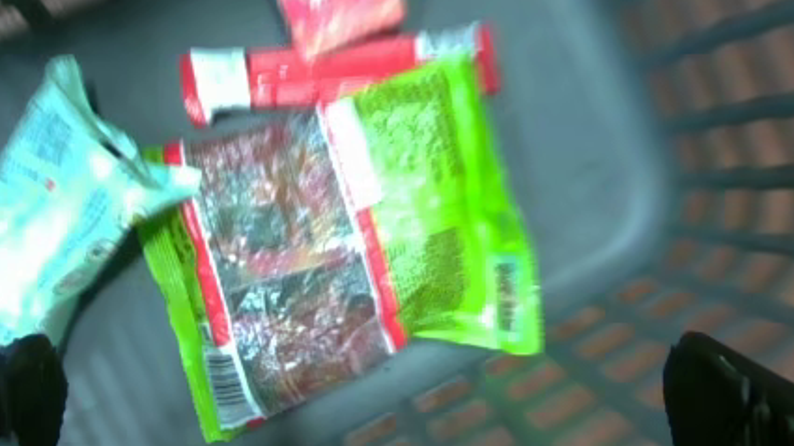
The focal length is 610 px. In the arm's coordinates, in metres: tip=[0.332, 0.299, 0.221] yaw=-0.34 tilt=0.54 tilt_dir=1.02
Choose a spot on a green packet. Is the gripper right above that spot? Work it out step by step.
Green packet: at (342, 250)
Going straight down, the gripper lands at: (313, 256)
Offset right in the picture: about 0.013 m
Offset up in the picture: about 0.002 m
Picture right, in the arm's axes = (cos(yaw), sin(yaw)) = (cos(-0.34), sin(-0.34)) = (0.943, -0.333)
Picture up, in the arm's axes = (-sin(yaw), cos(yaw)) = (0.333, 0.943)
Move = offset right * picture right + offset up * picture up = 0.013 * (0.943, -0.333) + 0.002 * (0.333, 0.943) = (0.013, -0.002) m
Goal = tip + move = (0.332, 0.299) + (0.013, -0.002) = (0.345, 0.297) m
Distance to move = sqrt(0.013^2 + (-0.002)^2) = 0.013 m
Lined up (within 0.02 m)? 0.013 < 0.02, so yes
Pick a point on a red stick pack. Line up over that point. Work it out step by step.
Red stick pack: at (230, 77)
Going straight down, the gripper lands at: (313, 256)
Offset right in the picture: about -0.039 m
Offset up in the picture: about 0.081 m
Picture right, in the arm's axes = (cos(yaw), sin(yaw)) = (cos(-0.34), sin(-0.34)) = (0.943, -0.333)
Picture up, in the arm's axes = (-sin(yaw), cos(yaw)) = (0.333, 0.943)
Move = offset right * picture right + offset up * picture up = -0.039 * (0.943, -0.333) + 0.081 * (0.333, 0.943) = (-0.010, 0.089) m
Goal = tip + move = (0.332, 0.299) + (-0.010, 0.089) = (0.322, 0.388) m
Distance to move = sqrt((-0.010)^2 + 0.089^2) = 0.090 m
Lined up already (within 0.02 m)? 0.090 >= 0.02, so no
